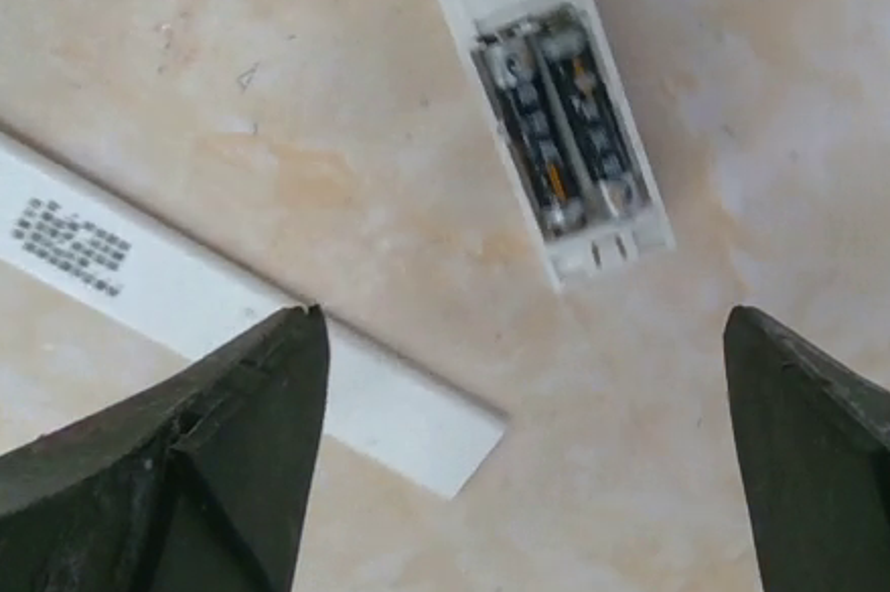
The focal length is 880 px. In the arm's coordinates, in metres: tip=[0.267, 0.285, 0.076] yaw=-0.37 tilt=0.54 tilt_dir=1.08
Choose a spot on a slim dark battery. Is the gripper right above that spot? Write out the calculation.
Slim dark battery: at (509, 63)
Spot straight below the gripper: (505, 199)
Gap right in the picture ≈ 0.000 m
Gap up in the picture ≈ 0.036 m
Picture right, in the arm's axes = (cos(yaw), sin(yaw)) = (cos(-0.37), sin(-0.37)) = (0.932, -0.362)
Picture up, in the arm's axes = (-sin(yaw), cos(yaw)) = (0.362, 0.932)
Move = gap right * picture right + gap up * picture up = 0.000 * (0.932, -0.362) + 0.036 * (0.362, 0.932) = (0.013, 0.034) m
Goal = tip + move = (0.267, 0.285) + (0.013, 0.034) = (0.280, 0.319) m
Length of the move = sqrt(0.013^2 + 0.034^2) = 0.036 m
Lined up (within 0.02 m)? 0.036 >= 0.02, so no
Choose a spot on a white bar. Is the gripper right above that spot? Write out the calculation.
White bar: at (187, 299)
Spot straight below the gripper: (505, 199)
Gap right in the picture ≈ -0.078 m
Gap up in the picture ≈ -0.025 m
Picture right, in the arm's axes = (cos(yaw), sin(yaw)) = (cos(-0.37), sin(-0.37)) = (0.932, -0.362)
Picture up, in the arm's axes = (-sin(yaw), cos(yaw)) = (0.362, 0.932)
Move = gap right * picture right + gap up * picture up = -0.078 * (0.932, -0.362) + (-0.025) * (0.362, 0.932) = (-0.082, 0.005) m
Goal = tip + move = (0.267, 0.285) + (-0.082, 0.005) = (0.185, 0.290) m
Length of the move = sqrt((-0.082)^2 + 0.005^2) = 0.082 m
Lined up (within 0.02 m)? 0.082 >= 0.02, so no
